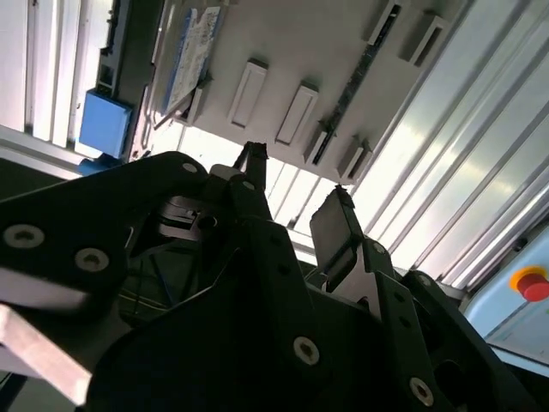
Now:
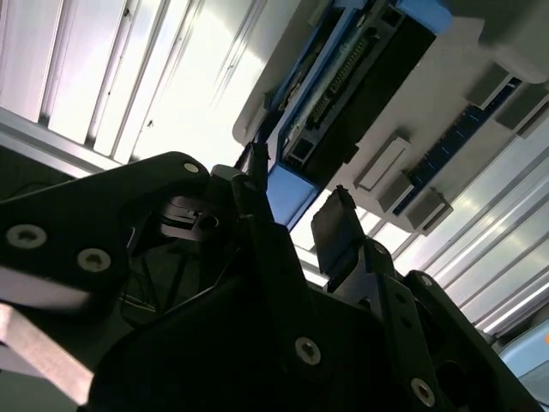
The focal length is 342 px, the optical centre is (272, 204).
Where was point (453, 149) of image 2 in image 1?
[354, 89]
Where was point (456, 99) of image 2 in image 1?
[353, 39]
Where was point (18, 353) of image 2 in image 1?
on the gripper
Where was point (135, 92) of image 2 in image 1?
[56, 77]
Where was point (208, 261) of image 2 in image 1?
on the gripper
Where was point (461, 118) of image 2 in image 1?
[362, 57]
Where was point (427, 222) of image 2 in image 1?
[351, 170]
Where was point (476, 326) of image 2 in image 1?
[444, 280]
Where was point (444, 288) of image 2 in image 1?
[400, 242]
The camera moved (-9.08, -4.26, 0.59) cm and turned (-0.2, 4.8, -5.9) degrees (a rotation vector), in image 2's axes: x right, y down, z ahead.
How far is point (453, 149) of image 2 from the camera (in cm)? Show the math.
Match in image 1: (354, 89)
Lens distortion: small
Without the rotation = (354, 89) rotated by (0.2, -4.8, 5.9) degrees = (336, 97)
Parallax in x = 336 - 453 = -117 px
Pixels from centre = 336 - 272 = 64 px
Depth = (focal length × move right - pixels from centre × move ahead) / parallax = (342 × (-9.08) - 64 × 0.59) / (-117) = (-3105.36 - 37.76) / (-117) = -3143.12 / (-117) = 26.9 cm
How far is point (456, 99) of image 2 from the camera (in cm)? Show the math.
Match in image 1: (353, 39)
Lens distortion: small
Without the rotation = (353, 39) rotated by (0.2, -4.8, 5.9) degrees = (340, 48)
Parallax in x = 340 - 456 = -116 px
Pixels from centre = 340 - 272 = 68 px
Depth = (focal length × move right - pixels from centre × move ahead) / parallax = (342 × (-9.08) - 68 × 0.59) / (-116) = (-3105.36 - 40.12) / (-116) = -3145.48 / (-116) = 27.1 cm
